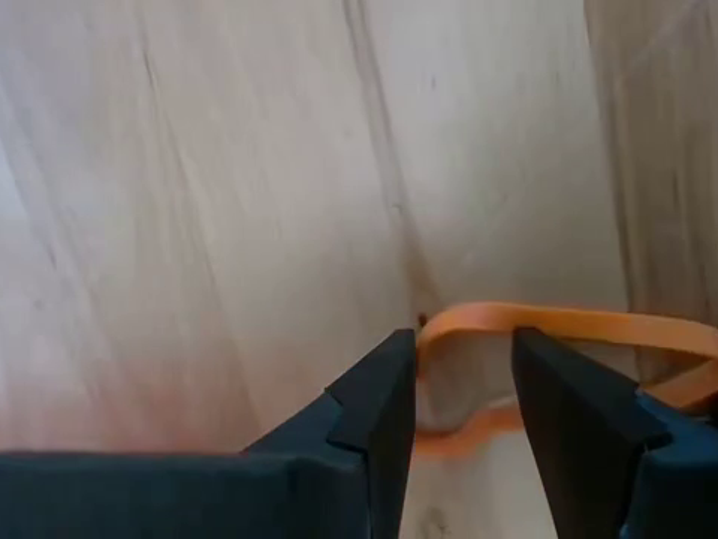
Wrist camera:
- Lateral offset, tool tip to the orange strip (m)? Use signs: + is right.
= 0.031
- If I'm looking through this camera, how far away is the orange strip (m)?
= 0.100
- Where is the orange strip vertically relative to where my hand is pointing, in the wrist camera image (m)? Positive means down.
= -0.010
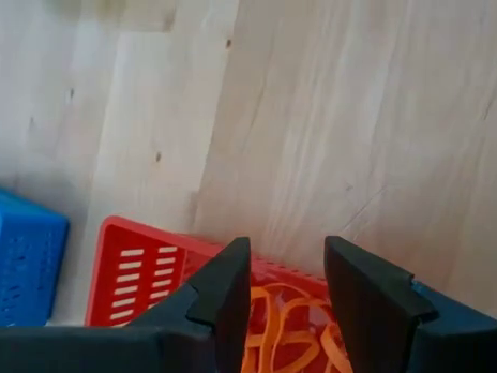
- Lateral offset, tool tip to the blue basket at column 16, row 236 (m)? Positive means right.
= -0.163
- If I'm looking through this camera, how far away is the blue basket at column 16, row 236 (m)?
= 0.221
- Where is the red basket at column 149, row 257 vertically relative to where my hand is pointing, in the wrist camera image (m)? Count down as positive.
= 0.045
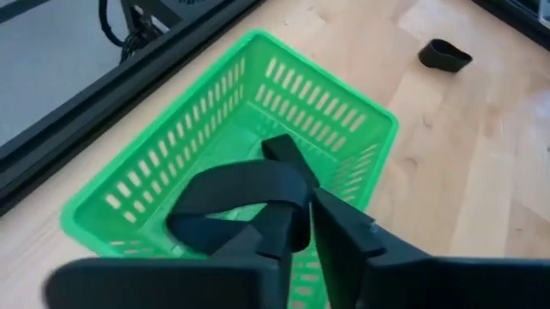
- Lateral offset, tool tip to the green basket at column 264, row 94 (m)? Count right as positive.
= -0.020
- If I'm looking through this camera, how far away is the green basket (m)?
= 0.209
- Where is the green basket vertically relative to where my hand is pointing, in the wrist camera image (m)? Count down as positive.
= -0.028
